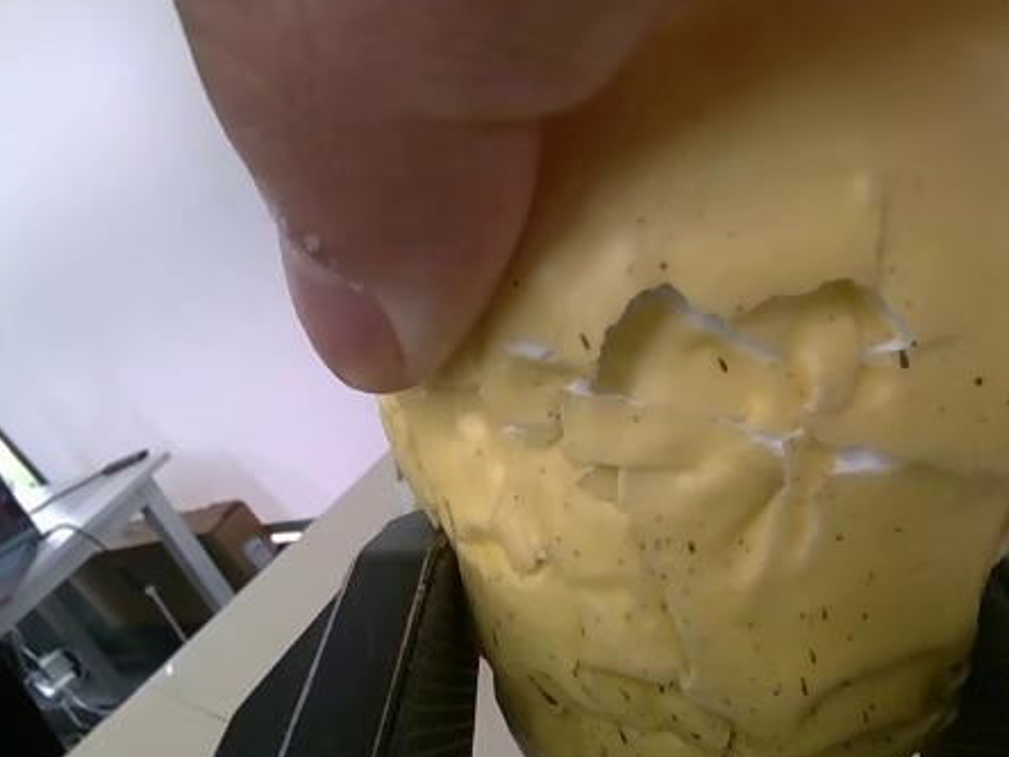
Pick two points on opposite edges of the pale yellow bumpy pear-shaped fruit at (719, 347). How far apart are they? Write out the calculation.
Real span ≈ 4.9 cm
Endpoints: (547, 148), (974, 642)
Span in the image = √((974 − 547)² + (642 − 148)²) = 653 px
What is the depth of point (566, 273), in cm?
6.3
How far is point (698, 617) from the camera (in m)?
0.064
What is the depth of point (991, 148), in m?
0.061
